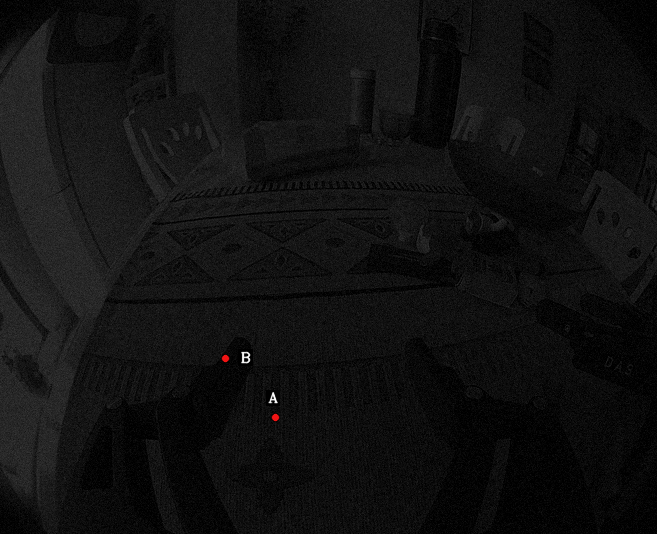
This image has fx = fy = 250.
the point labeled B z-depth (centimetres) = 9
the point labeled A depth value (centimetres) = 12
